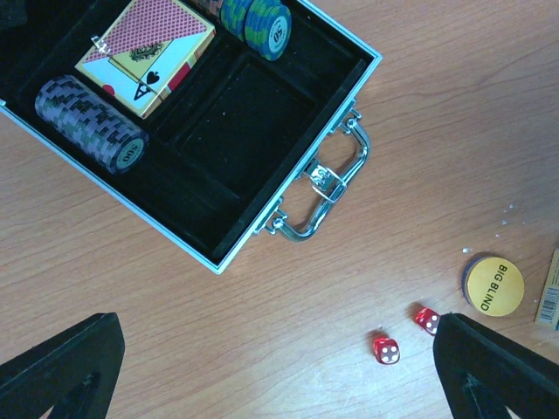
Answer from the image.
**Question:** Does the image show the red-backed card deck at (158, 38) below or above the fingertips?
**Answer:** Above.

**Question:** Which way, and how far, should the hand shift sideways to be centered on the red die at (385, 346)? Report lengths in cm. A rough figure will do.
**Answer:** 8 cm right.

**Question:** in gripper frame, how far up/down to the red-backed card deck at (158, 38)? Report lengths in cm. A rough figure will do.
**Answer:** 8 cm up.

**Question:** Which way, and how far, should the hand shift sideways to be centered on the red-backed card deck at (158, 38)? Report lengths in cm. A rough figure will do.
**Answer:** 9 cm left.

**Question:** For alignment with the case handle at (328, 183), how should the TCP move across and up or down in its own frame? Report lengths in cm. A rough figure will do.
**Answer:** 4 cm right, then 2 cm down.

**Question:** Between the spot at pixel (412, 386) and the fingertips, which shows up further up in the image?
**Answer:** The fingertips.

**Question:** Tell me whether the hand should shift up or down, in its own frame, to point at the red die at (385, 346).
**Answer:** Down.

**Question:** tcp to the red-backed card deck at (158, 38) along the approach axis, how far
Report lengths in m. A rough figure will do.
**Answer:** 0.22 m.

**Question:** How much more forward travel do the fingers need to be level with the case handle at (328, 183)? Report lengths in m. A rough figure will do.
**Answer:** 0.18 m.

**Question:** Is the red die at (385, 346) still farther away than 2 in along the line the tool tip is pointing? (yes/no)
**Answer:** Yes.

